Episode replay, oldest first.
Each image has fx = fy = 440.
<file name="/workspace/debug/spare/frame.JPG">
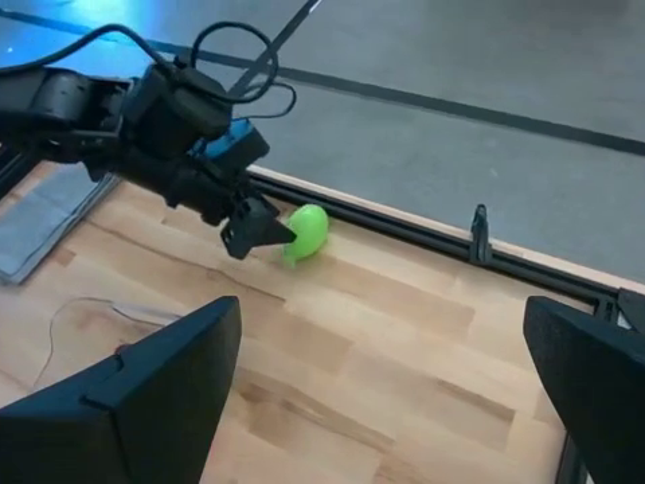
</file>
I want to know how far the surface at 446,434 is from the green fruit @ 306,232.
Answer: The distance of the surface at 446,434 from the green fruit @ 306,232 is about 27.1 cm.
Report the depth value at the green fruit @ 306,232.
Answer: Relative to the camera, the green fruit @ 306,232 sits at a depth of 53.6 cm.
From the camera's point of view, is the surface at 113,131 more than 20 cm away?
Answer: yes
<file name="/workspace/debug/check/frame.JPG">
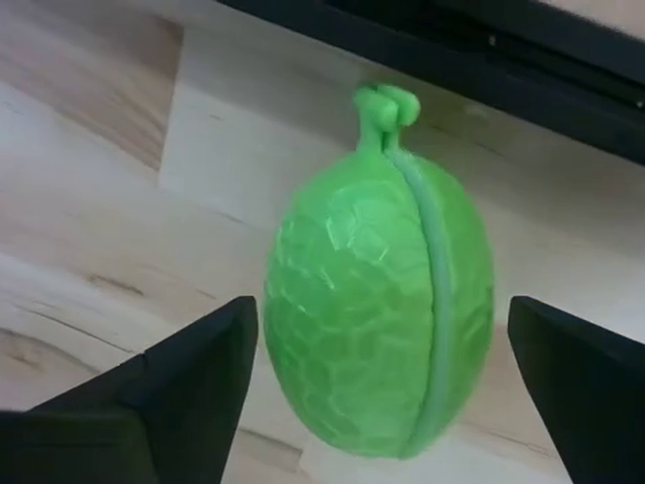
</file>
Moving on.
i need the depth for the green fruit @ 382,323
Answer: From the lens, the green fruit @ 382,323 is about 8.5 cm away.
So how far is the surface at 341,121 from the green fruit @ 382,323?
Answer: The estimated distance from the green fruit @ 382,323 to the surface at 341,121 is 5.2 cm.
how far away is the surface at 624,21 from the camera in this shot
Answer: From where the picture was taken, the surface at 624,21 is about 7.9 cm away.
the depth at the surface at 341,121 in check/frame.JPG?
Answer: The surface at 341,121 in check/frame.JPG sits 10.9 cm from the camera.
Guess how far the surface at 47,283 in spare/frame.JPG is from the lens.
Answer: Looking through the camera, the surface at 47,283 in spare/frame.JPG is about 61.9 cm away.
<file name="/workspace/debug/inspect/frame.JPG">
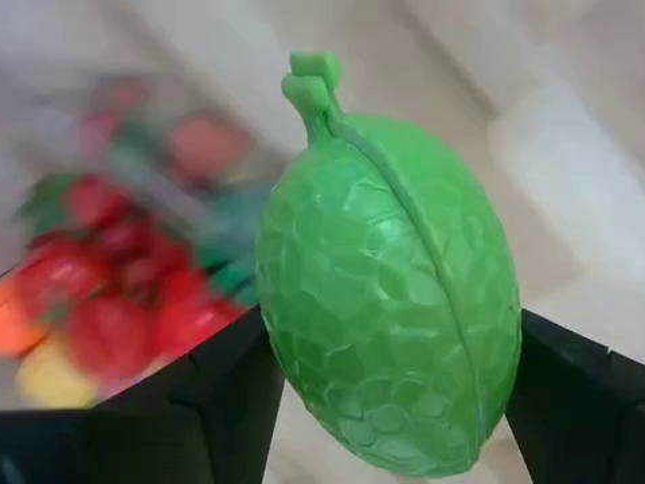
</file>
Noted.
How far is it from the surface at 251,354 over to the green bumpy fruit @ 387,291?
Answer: The segment joining the surface at 251,354 and the green bumpy fruit @ 387,291 has a length of 2.8 cm.
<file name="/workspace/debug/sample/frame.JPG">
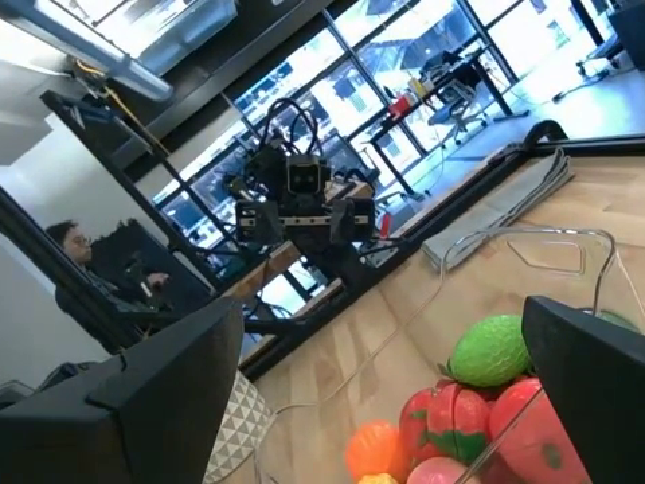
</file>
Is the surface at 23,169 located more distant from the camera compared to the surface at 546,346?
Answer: yes
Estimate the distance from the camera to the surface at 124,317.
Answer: The distance between the lens and the surface at 124,317 is 66.4 cm.
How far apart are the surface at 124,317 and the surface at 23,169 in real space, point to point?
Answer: Taking depth into account, the surface at 124,317 and the surface at 23,169 are 256.1 cm apart.
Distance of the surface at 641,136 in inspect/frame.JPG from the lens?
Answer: The surface at 641,136 in inspect/frame.JPG appears at a camera distance of 19.0 cm.
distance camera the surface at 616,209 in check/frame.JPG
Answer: Seen from the camera, the surface at 616,209 in check/frame.JPG lies at a depth of 10.1 cm.
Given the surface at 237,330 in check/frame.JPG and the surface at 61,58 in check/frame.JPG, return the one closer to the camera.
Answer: Of the surface at 237,330 in check/frame.JPG and the surface at 61,58 in check/frame.JPG, nearest the camera position is the surface at 237,330 in check/frame.JPG.
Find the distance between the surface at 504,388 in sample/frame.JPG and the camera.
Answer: Seen from the camera, the surface at 504,388 in sample/frame.JPG lies at a depth of 29.7 cm.
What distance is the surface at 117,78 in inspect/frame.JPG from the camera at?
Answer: Measured from the camera, the surface at 117,78 in inspect/frame.JPG is 23.8 cm away.
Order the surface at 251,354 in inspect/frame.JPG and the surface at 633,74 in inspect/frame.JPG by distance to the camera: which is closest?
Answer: In the comparison between the surface at 251,354 in inspect/frame.JPG and the surface at 633,74 in inspect/frame.JPG, the closer to the camera is the surface at 251,354 in inspect/frame.JPG.
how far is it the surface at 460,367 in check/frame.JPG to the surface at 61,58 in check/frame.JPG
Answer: Straight-line distance, the surface at 460,367 in check/frame.JPG to the surface at 61,58 in check/frame.JPG: 12.8 cm.
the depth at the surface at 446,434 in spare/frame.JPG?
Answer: The camera is separated from the surface at 446,434 in spare/frame.JPG by 42.2 cm.
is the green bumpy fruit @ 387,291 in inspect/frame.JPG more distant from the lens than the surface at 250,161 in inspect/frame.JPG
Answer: no
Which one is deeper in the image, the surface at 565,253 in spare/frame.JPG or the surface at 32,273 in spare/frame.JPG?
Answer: Looking at the surface at 32,273 in spare/frame.JPG and the surface at 565,253 in spare/frame.JPG, the one further back is the surface at 565,253 in spare/frame.JPG.
